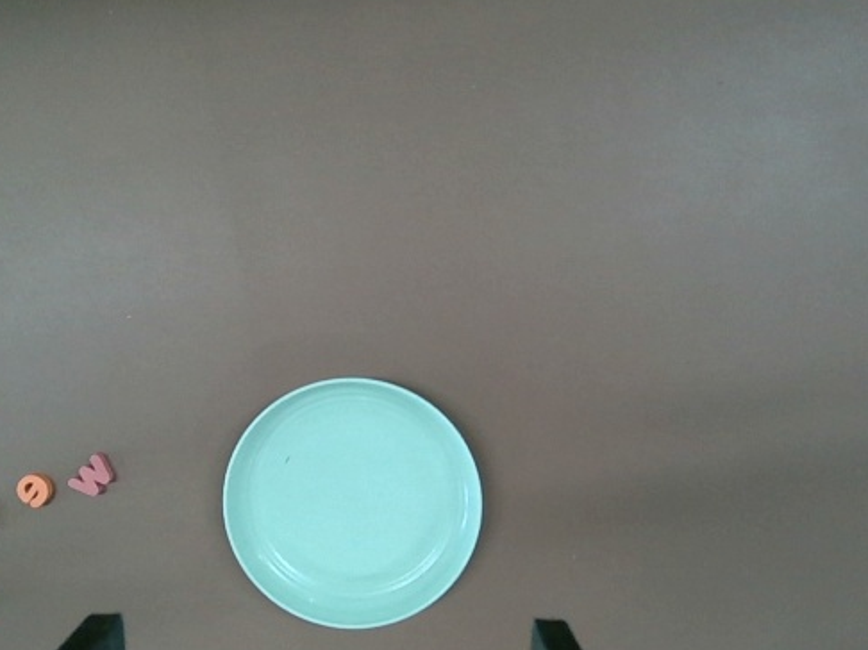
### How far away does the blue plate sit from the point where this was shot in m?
0.548m

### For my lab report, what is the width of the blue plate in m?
0.198m

